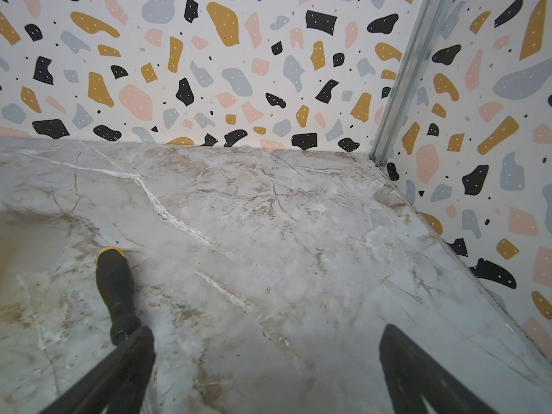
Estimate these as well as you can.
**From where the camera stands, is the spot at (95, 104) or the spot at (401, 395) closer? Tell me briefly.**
The spot at (401, 395), I think.

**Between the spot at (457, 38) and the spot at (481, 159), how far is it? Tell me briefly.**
18.4 cm or so.

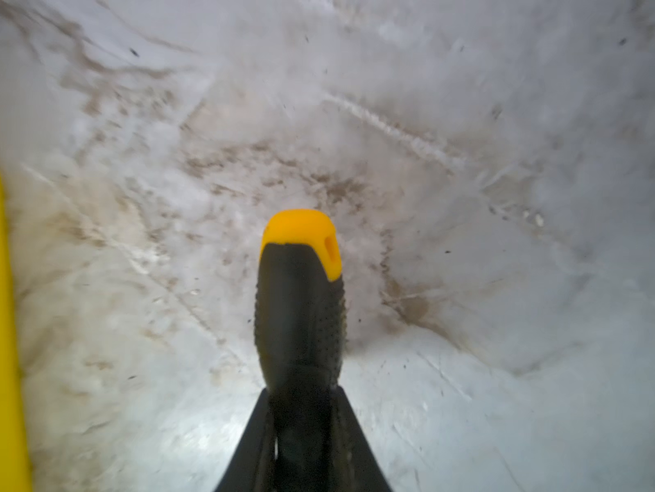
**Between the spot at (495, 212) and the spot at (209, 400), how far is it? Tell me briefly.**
15.5 cm or so.

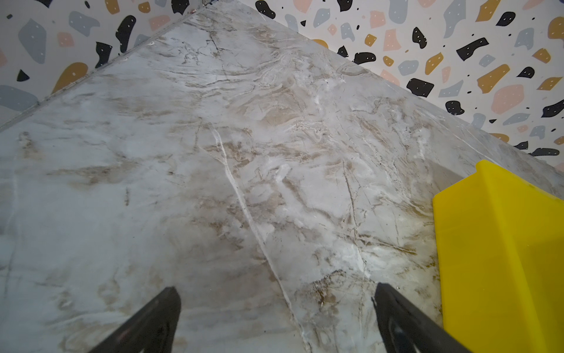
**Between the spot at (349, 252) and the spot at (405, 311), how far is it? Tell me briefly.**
14.9 cm or so.

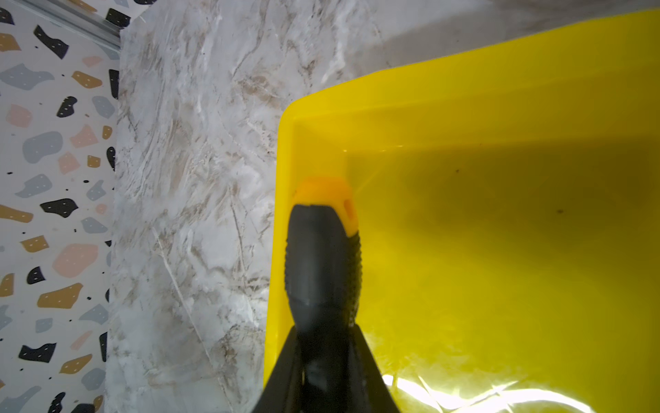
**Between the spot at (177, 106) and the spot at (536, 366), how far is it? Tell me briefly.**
43.4 cm or so.

